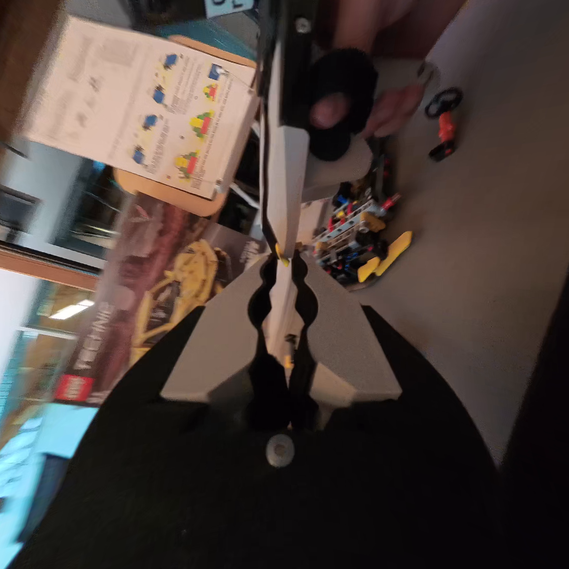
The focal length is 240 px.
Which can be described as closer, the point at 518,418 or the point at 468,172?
the point at 518,418

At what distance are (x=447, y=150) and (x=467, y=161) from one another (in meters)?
0.017

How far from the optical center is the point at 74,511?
0.145 ft

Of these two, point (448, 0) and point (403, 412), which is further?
point (448, 0)

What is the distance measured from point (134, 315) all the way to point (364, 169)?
44.6cm

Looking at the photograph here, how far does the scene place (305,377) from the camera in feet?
0.238

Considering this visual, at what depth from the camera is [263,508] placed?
4.2cm

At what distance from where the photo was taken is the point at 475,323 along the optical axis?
0.413 feet

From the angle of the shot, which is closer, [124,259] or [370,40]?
[370,40]

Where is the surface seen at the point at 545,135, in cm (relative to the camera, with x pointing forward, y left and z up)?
(12.3, -13.5, 7.7)

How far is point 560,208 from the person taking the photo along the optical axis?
110 millimetres

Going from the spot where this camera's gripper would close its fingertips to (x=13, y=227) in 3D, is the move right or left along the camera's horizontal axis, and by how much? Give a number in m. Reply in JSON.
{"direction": "left", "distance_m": 3.314}

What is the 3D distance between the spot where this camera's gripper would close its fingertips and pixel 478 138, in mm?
151

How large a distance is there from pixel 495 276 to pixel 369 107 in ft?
0.358

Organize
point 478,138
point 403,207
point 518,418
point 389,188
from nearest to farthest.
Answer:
point 518,418
point 478,138
point 403,207
point 389,188

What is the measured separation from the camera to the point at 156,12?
137mm

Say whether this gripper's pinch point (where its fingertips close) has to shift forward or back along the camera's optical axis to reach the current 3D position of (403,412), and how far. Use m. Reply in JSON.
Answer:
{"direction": "back", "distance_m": 0.092}

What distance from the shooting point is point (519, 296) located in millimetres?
113

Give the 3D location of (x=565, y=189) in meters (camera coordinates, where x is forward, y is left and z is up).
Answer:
(0.110, -0.130, 0.044)

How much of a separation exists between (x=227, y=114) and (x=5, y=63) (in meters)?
4.344

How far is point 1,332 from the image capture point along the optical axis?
3.026m

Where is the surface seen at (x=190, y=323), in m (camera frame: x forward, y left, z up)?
(0.087, 0.034, -0.014)

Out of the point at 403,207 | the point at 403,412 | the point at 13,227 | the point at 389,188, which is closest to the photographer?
the point at 403,412

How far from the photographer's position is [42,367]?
3.497 m

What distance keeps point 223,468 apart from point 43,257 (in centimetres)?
177.7

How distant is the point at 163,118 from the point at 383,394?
637 mm

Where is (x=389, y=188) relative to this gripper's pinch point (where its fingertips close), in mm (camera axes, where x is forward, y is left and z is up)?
(67, -96, 74)
